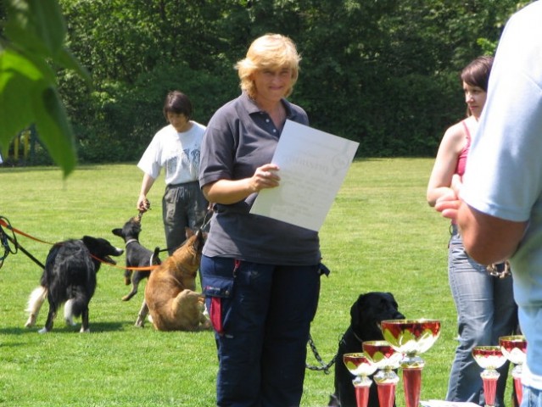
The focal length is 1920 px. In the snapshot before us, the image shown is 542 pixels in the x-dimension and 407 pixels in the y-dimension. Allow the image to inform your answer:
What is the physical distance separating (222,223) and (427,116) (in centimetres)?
6850

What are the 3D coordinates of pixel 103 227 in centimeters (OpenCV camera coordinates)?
(-265, 38, 3026)

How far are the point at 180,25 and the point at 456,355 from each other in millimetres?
70915

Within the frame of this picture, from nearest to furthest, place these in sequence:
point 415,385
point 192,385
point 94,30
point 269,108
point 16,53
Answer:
point 16,53 < point 415,385 < point 269,108 < point 192,385 < point 94,30

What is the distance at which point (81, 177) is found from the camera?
173ft

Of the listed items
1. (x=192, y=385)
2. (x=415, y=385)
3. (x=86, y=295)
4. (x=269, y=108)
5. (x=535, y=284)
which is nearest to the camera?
(x=535, y=284)

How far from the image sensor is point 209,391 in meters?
11.7

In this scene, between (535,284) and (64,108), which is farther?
(535,284)

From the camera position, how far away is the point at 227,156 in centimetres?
763

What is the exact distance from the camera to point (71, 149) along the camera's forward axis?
1.91 metres

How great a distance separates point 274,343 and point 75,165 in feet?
20.2

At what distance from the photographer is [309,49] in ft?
250

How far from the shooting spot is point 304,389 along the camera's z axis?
11.5m

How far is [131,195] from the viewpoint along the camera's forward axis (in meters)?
41.1

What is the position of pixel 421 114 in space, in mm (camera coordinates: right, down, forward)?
(5944, -3509, 75945)

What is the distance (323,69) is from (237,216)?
68.2 meters

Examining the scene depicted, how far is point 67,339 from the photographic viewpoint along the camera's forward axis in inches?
591

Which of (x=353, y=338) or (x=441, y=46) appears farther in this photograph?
(x=441, y=46)

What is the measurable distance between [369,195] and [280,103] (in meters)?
33.1

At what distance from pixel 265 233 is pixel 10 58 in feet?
18.8

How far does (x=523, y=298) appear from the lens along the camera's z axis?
3.58 metres

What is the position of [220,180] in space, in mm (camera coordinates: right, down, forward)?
(-200, -92, 7541)

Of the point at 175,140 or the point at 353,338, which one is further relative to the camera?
the point at 175,140
